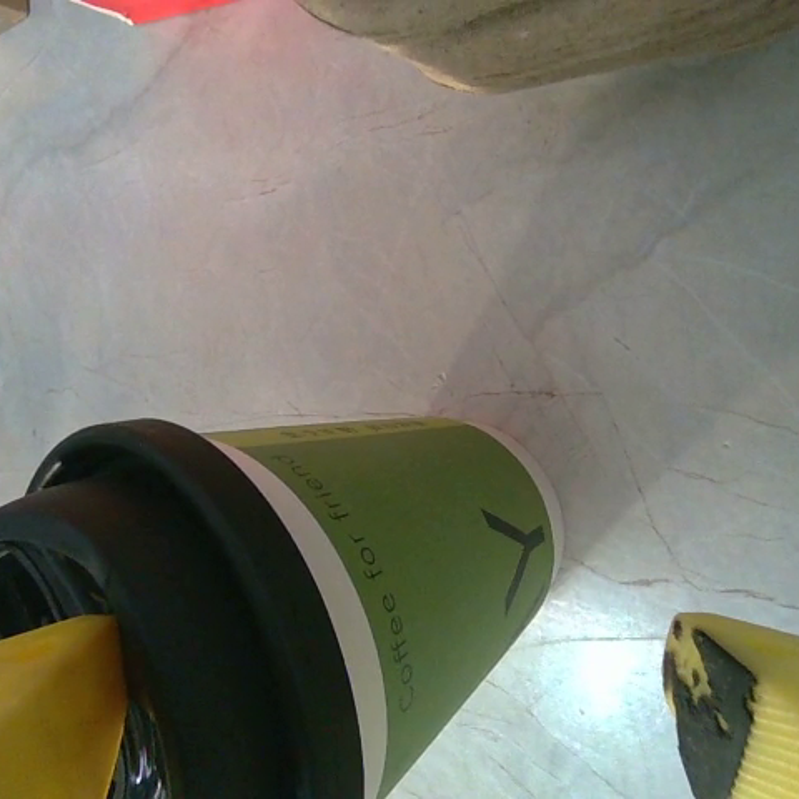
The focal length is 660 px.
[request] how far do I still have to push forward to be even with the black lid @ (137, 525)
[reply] 7 mm
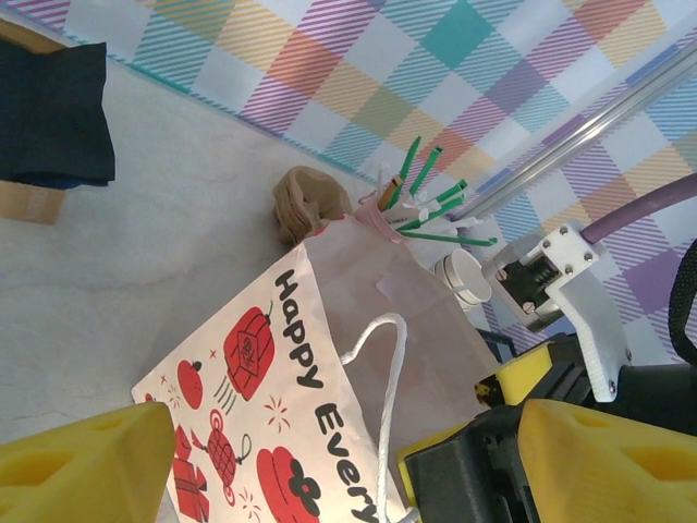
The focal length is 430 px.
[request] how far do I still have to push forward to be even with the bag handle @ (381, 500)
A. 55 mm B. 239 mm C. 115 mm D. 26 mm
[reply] A
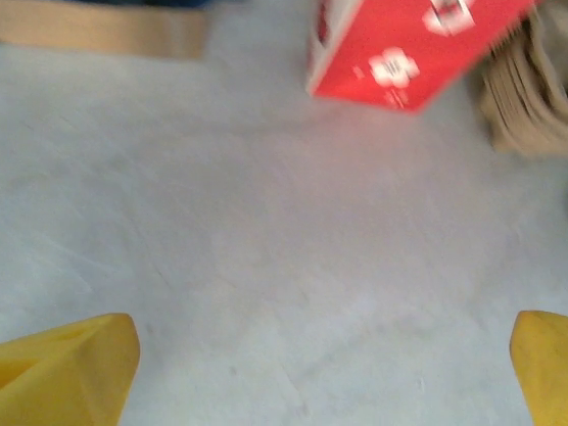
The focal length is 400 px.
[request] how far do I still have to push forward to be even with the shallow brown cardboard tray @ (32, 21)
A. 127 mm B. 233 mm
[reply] B
